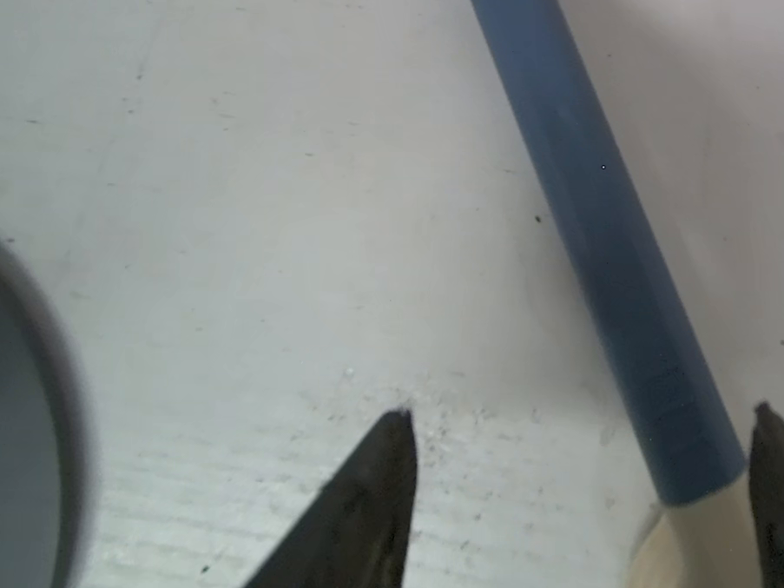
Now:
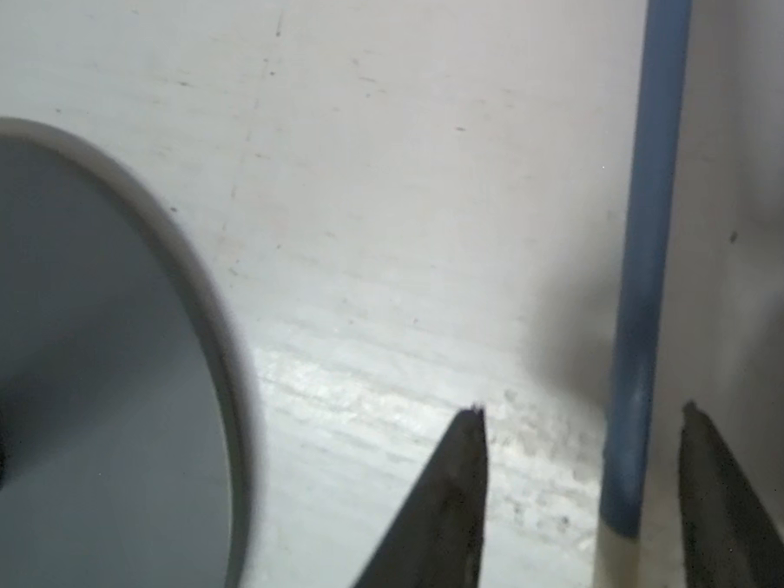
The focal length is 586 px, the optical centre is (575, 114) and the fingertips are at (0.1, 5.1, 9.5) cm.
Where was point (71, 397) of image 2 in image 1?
out of view
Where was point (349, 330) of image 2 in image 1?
[195, 338]
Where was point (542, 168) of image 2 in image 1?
[380, 184]
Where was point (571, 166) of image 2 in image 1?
[404, 181]
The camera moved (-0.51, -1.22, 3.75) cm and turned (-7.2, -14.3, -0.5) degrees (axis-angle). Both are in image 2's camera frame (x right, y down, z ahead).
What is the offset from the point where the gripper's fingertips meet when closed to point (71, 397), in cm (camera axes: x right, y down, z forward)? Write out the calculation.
Same point in image 1: out of view, so can't triangulate
Estimated depth ≈ 13.0 cm
Right of the camera ≈ -11.2 cm
Down from the camera ≈ 5.9 cm
Offset = (right, down, depth) - fingertips = (-11.2, 5.9, 13.0) - (0.1, 5.1, 9.5) = (-11.3, 0.8, 3.5) cm
Between the fingers? no
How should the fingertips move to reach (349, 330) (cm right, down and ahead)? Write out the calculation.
Same point in image 1: (195, 338)
Lens distortion: small
Corrected for the turn = (195, 338) rotated by (7.2, 14.3, 0.5) degrees = (385, 235)
Shift in y = 235 - 330 = -95 px
Pixels from centre = 235 - 114 = 121 px
Depth = (focal length * move down - pixels from centre * move ahead) / shift = (586 * (-1.22) - 121 * 3.75) / (-95) = (-714.92 - 453.75) / (-95) = -1168.67 / (-95) = 12.3 cm
Right of the camera ≈ -4.8 cm
Down from the camera ≈ 4.2 cm
Offset = (right, down, depth) - fingertips = (-4.8, 4.2, 12.3) - (0.1, 5.1, 9.5) = (-4.9, -0.9, 2.8) cm
Between the fingers? no
